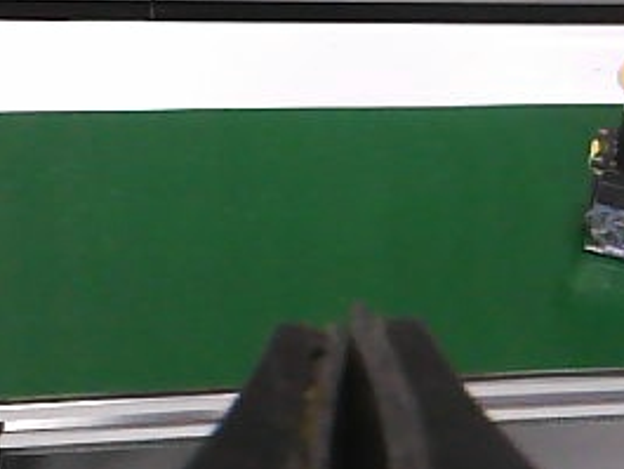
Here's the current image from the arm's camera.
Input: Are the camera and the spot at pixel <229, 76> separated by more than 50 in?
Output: No.
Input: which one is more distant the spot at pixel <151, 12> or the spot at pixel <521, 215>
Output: The spot at pixel <151, 12> is farther.
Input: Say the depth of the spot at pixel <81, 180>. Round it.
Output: Around 17 in.
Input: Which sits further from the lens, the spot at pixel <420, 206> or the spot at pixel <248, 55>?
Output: The spot at pixel <248, 55>.
